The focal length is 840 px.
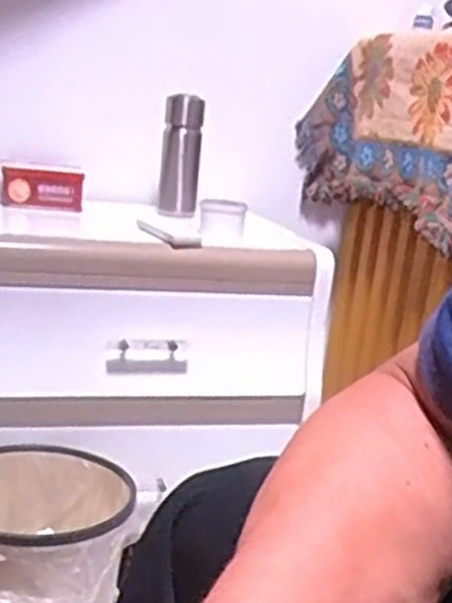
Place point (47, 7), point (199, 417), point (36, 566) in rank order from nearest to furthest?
point (36, 566) → point (199, 417) → point (47, 7)

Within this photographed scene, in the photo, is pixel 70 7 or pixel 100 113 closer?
pixel 70 7

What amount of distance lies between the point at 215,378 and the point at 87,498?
0.765 ft

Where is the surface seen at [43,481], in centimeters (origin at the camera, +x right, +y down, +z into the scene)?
(-23.5, 23.2, 106.4)

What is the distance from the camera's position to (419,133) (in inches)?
50.04

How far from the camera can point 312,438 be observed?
0.36 meters

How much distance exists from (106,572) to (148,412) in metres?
0.27

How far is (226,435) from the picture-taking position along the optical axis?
114.3 centimetres

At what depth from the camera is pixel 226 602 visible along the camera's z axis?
255 mm

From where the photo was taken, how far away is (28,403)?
1042 mm

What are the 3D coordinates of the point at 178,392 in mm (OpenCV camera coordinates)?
(-63, 121, 1114)

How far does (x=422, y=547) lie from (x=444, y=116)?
977 mm

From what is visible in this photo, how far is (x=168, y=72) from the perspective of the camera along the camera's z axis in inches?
52.38

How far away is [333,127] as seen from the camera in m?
1.49

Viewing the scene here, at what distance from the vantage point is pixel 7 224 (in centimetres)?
123.2

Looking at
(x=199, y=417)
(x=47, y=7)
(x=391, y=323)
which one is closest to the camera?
(x=199, y=417)

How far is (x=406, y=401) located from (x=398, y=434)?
0.070 ft

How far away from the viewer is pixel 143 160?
1.52 m

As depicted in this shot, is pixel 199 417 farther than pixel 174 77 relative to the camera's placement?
No

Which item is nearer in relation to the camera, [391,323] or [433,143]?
[433,143]

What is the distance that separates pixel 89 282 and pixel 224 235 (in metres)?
0.21

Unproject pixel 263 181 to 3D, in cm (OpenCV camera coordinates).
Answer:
(6.3, -19.8, 144.8)

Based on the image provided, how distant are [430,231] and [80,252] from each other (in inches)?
17.29
